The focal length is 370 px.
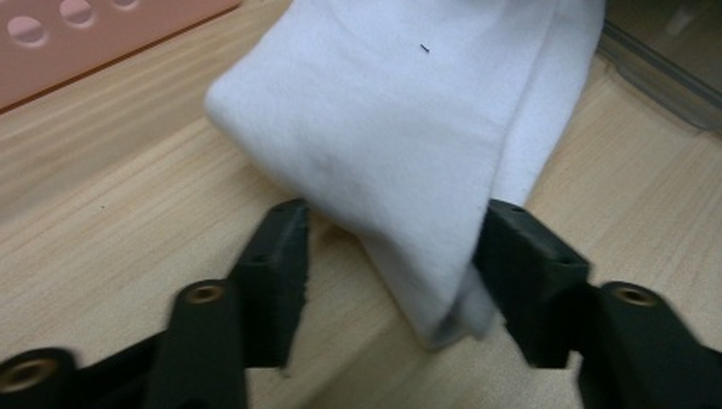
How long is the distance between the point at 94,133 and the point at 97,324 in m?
0.065

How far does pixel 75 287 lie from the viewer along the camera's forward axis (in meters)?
0.104

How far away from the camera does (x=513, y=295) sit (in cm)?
7.6

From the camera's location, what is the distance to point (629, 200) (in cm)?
12.7

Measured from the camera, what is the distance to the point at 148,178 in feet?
0.393

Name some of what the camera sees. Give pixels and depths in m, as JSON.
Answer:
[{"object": "cloth", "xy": [383, 128], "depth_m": 0.090}]

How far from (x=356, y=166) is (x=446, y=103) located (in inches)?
1.45

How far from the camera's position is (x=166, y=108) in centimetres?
13.2

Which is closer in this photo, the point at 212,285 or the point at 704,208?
the point at 212,285

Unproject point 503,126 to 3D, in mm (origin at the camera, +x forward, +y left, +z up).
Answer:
(102, -39, 21)

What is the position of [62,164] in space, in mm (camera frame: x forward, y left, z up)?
(120, 98, 13)

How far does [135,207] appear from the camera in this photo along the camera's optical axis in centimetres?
11.6

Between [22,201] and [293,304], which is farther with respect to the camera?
[22,201]

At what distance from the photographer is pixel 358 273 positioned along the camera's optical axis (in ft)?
0.364

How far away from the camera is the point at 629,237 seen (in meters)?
0.121

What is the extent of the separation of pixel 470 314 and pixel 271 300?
0.161 feet

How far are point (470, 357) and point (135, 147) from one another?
12.6cm

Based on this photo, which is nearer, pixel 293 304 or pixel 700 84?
pixel 293 304
